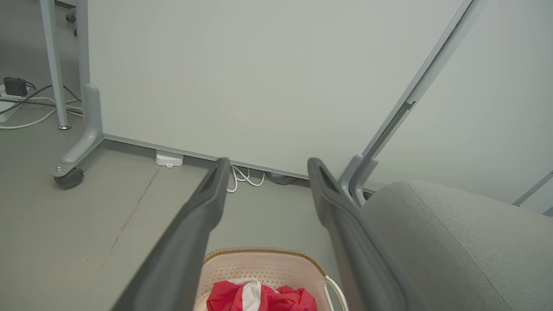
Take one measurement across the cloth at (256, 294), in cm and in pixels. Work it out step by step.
True size ≈ 20.3 cm
Edges: (210, 294), (310, 294)
Size in pixels = 310 - 210 = 100 px
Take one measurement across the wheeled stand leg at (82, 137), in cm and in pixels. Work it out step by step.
True size ≈ 27.9 cm
Edges: (62, 188), (99, 97)
Size in pixels = sqrt((99 - 62)^2 + (188 - 97)^2) = 98 px
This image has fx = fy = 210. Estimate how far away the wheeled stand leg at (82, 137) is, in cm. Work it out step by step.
Depth = focal length * true size / size in pixels = 210 * 27.9 / 98 = 59.8 cm
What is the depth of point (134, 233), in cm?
53.8
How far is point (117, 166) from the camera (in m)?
0.687
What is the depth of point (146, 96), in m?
0.631
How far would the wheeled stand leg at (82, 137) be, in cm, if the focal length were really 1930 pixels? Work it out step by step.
Depth = focal length * true size / size in pixels = 1930 * 27.9 / 98 = 549.5 cm
